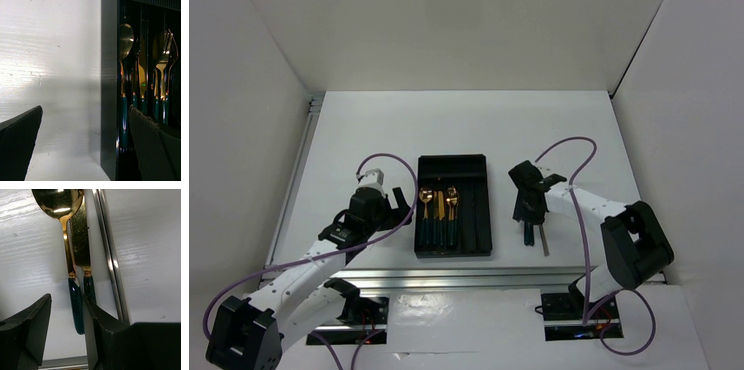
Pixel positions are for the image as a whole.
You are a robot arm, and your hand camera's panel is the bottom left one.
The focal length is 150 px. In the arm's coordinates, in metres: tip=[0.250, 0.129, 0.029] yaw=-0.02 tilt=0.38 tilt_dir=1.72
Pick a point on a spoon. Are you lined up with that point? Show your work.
Spoon: at (75, 302)
Where the gripper would land: (67, 290)
Error right in the image: about 0.009 m
Error up in the image: about -0.012 m
Image right, in the arm's axes = (cos(yaw), sin(yaw)) = (cos(-0.02), sin(-0.02)) = (1.000, -0.020)
Image up, in the arm's axes = (-sin(yaw), cos(yaw)) = (0.020, 1.000)
Move = error right * image right + error up * image up = 0.009 * (1.000, -0.020) + (-0.012) * (0.020, 1.000) = (0.009, -0.012) m
New position = tip + move = (0.250, 0.129) + (0.009, -0.012) = (0.259, 0.117) m
Length of the move = sqrt(0.009^2 + (-0.012)^2) = 0.015 m
Lined up (within 0.02 m)? 0.015 < 0.02, so yes
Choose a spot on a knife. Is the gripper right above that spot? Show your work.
Knife: at (81, 238)
Where the gripper would land: (67, 290)
Error right in the image: about 0.014 m
Error up in the image: about 0.056 m
Image right, in the arm's axes = (cos(yaw), sin(yaw)) = (cos(-0.02), sin(-0.02)) = (1.000, -0.020)
Image up, in the arm's axes = (-sin(yaw), cos(yaw)) = (0.020, 1.000)
Move = error right * image right + error up * image up = 0.014 * (1.000, -0.020) + 0.056 * (0.020, 1.000) = (0.015, 0.056) m
New position = tip + move = (0.250, 0.129) + (0.015, 0.056) = (0.265, 0.185) m
Length of the move = sqrt(0.015^2 + 0.056^2) = 0.058 m
Lined up (within 0.02 m)? 0.058 >= 0.02, so no
